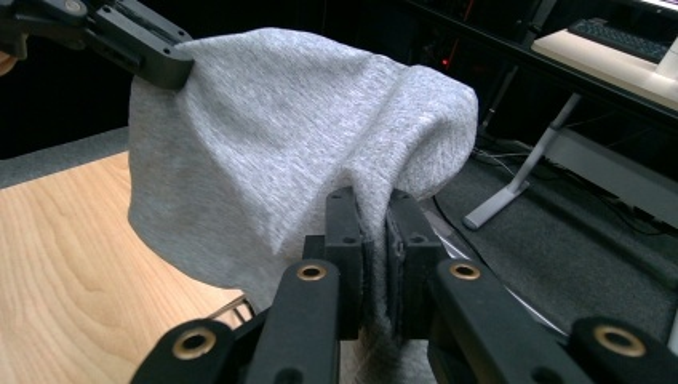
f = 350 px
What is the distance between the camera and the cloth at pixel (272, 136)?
7.0 inches
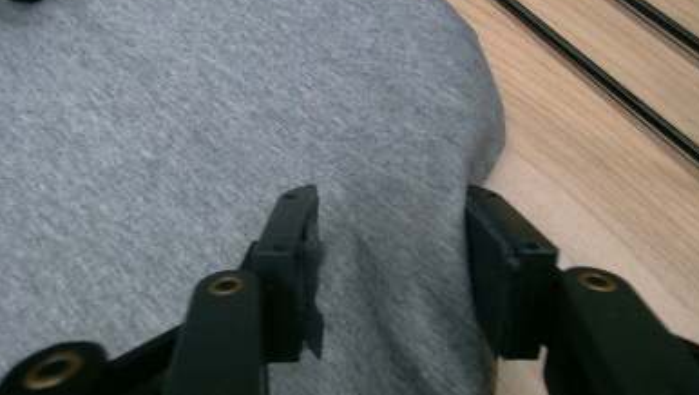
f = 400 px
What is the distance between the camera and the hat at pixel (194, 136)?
4.2 inches
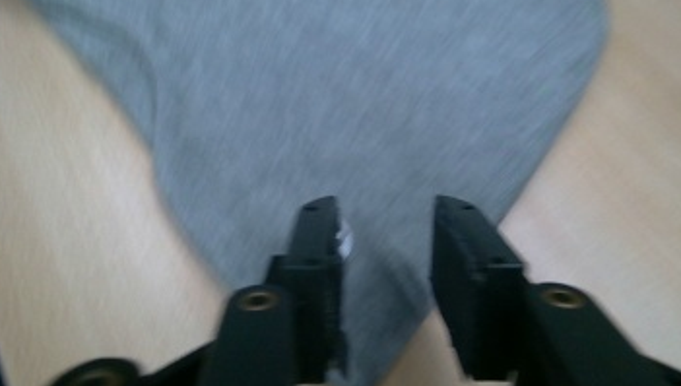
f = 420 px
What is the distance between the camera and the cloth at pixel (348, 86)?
6.0 inches
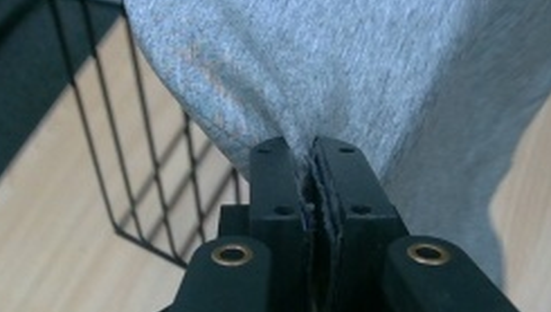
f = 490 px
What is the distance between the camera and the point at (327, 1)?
6.0 inches
